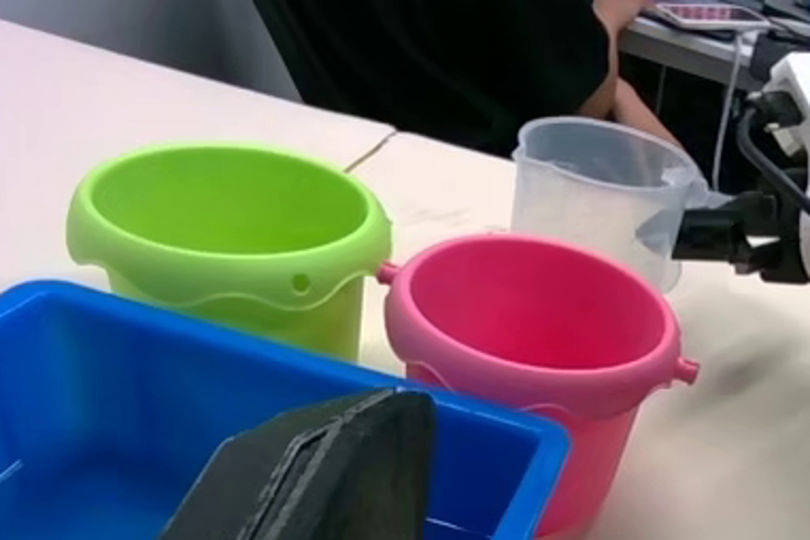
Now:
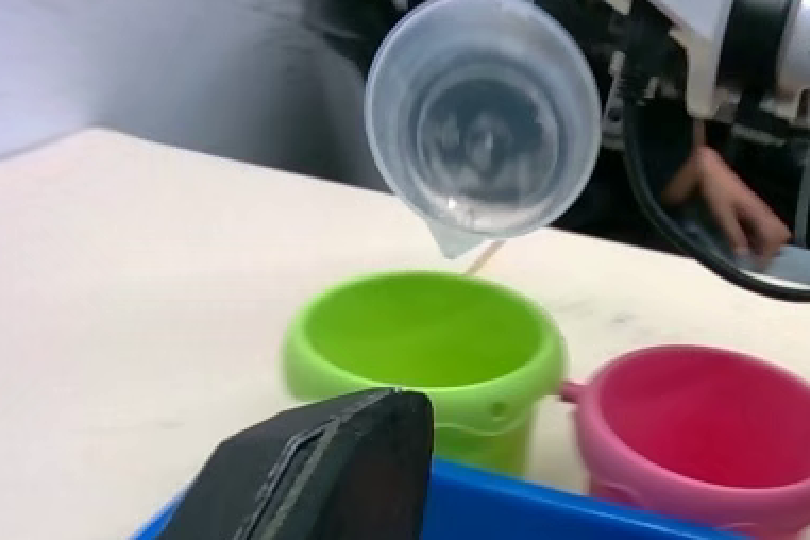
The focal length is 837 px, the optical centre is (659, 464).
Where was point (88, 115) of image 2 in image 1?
out of view
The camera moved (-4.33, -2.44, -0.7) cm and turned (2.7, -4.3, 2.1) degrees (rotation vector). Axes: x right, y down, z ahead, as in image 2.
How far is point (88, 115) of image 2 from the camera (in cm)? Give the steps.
Same point in image 1: out of view, so can't triangulate
Estimated depth ≈ 74.4 cm
